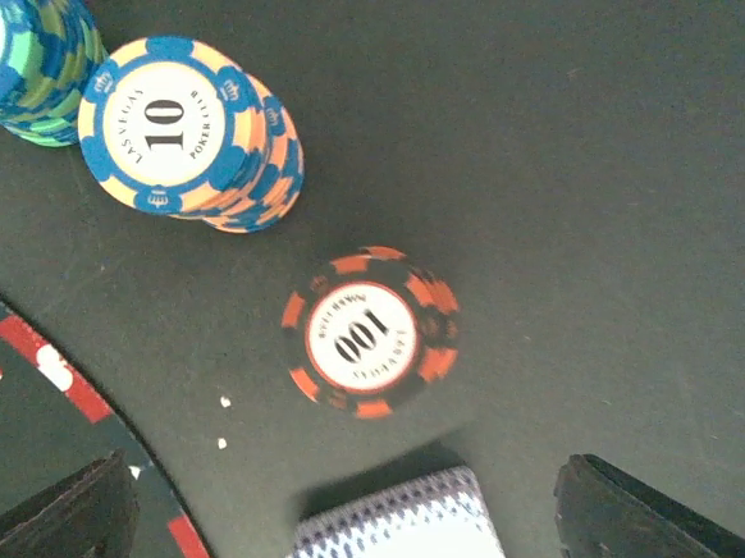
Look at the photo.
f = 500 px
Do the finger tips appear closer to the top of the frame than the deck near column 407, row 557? yes
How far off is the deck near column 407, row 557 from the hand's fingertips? roughly 7.0 centimeters
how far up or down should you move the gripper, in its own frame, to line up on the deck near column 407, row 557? 6.0 centimeters down
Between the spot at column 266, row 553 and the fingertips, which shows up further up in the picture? the fingertips
